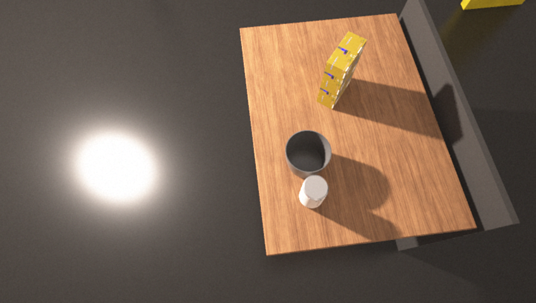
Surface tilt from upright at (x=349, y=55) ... 90°
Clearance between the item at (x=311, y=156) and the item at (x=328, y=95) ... 15 centimeters
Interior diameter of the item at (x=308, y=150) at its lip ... 13 centimeters
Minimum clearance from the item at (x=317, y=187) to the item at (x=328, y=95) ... 29 centimeters
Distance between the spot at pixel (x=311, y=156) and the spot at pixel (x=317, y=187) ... 17 centimeters
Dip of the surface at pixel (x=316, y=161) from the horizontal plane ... 0°
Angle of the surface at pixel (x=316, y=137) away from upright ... 6°
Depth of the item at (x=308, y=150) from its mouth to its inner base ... 9 centimeters
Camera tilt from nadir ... 23°
